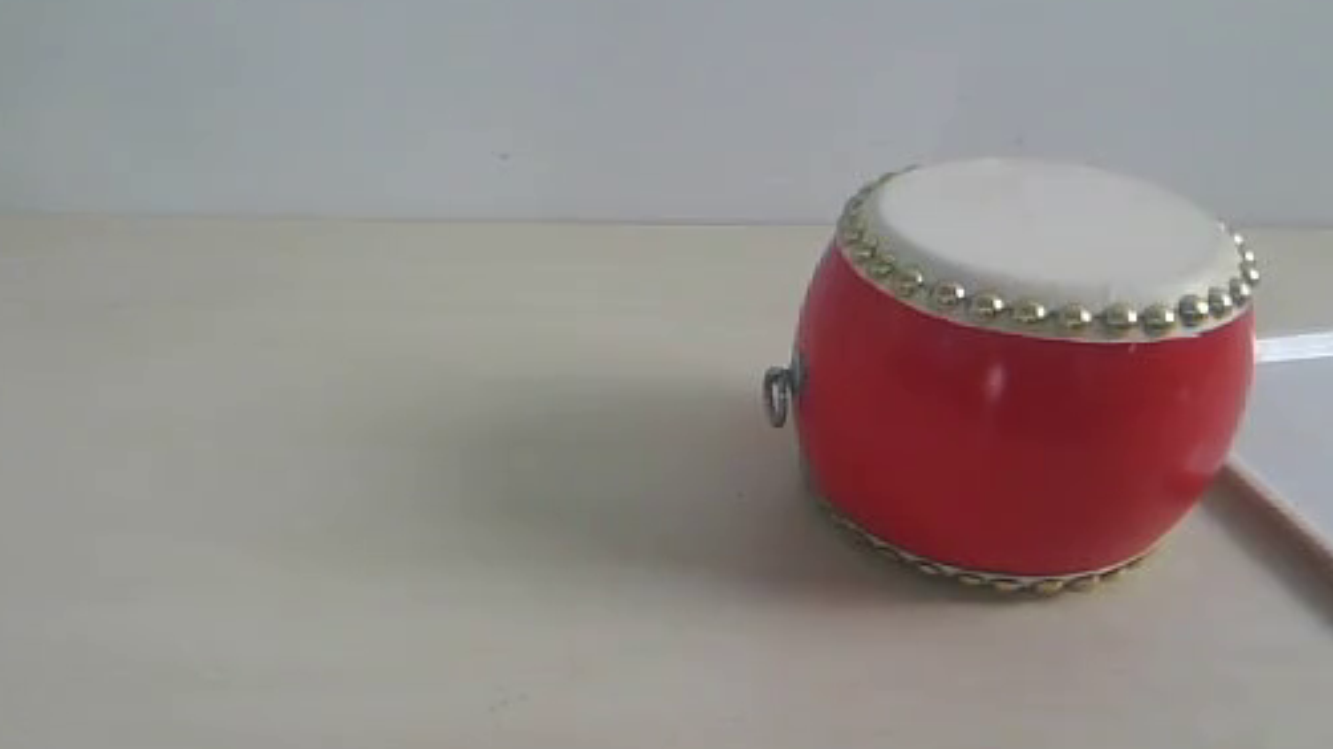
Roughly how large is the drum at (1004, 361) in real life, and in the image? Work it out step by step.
True size ≈ 13.3 cm
Edge pixels: (817, 273), (1220, 463)
Size in the image = √((1220 - 817)² + (463 - 273)²) = 446 px
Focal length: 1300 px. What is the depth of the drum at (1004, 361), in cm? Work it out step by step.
Distance from the camera = focal length × true size / size in the image = 1300 × 13.3 / 446 = 38.8 cm
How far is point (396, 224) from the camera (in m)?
0.67
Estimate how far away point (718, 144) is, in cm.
64.0
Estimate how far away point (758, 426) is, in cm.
50.9
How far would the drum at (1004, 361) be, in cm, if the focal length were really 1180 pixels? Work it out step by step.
Distance from the camera = focal length × true size / size in the image = 1180 × 13.3 / 446 = 35.2 cm
